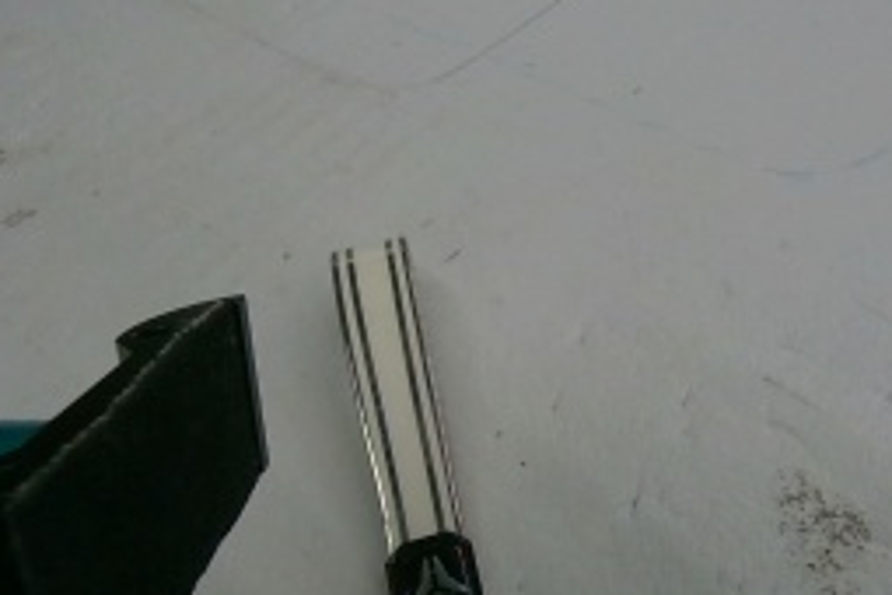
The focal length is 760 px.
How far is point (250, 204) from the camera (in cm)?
21.3
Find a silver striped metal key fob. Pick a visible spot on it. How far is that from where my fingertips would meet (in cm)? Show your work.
Where the fingertips would meet: at (598, 337), depth: about 11.2 cm
Silver striped metal key fob: at (432, 575), depth: about 13.4 cm
Forward = object depth - fingertip depth = 13.4 - 11.2 = 2.2 cm
Right of the fingertips: about -2.8 cm
Down from the fingertips: about 4.3 cm
Distance = sqrt(forward^2 + right^2 + down^2) = sqrt(2.2^2 + (-2.8)^2 + 4.3^2) = 5.6 cm
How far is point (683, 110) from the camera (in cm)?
23.3
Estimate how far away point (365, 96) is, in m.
0.244
